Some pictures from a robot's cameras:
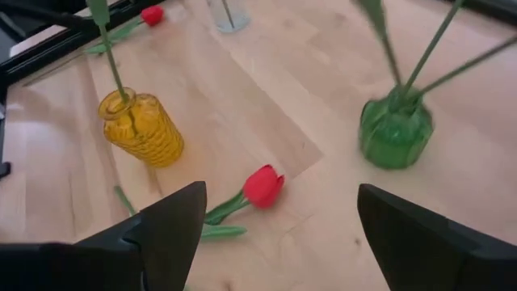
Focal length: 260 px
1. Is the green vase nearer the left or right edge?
Right
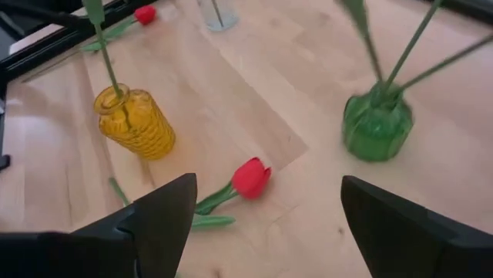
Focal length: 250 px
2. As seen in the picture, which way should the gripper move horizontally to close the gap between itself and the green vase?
Right
